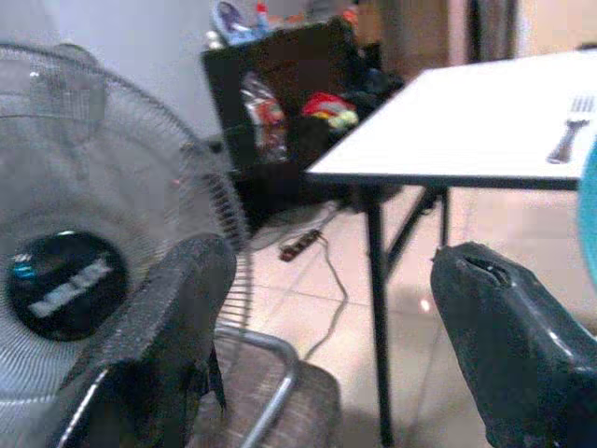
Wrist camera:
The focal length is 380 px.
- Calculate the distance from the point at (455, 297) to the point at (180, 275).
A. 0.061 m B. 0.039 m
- A.
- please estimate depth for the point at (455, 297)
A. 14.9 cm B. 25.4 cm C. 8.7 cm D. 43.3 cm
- C.
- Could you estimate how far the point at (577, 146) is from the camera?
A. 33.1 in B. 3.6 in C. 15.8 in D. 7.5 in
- C.
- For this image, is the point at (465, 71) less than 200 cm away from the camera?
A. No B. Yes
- B.
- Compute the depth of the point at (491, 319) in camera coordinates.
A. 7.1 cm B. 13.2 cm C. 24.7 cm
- A.
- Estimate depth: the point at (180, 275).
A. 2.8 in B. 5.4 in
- A.
